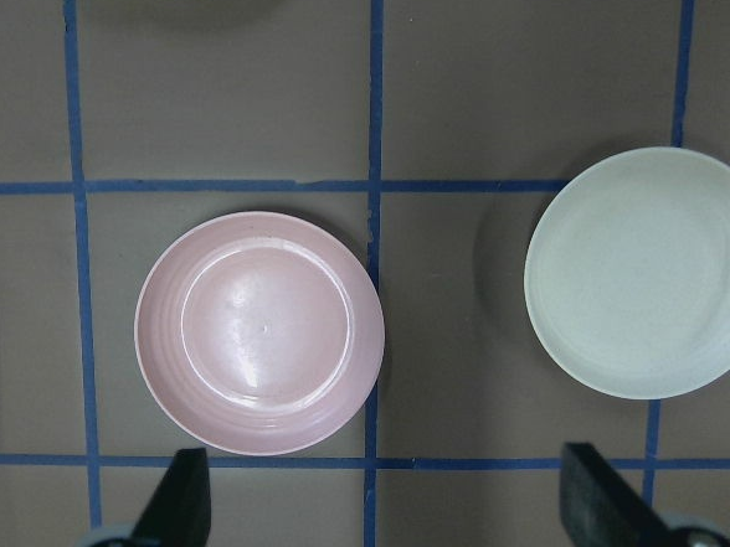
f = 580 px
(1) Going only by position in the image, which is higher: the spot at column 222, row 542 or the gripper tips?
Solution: the gripper tips
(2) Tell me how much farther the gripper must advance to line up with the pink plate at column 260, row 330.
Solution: 32.8 cm
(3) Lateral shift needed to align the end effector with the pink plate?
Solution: left: 8.0 cm
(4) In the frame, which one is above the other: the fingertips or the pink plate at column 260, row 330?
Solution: the pink plate at column 260, row 330
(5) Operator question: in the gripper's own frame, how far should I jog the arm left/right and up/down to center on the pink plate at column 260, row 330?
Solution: left: 8.0 cm / down: 4.8 cm
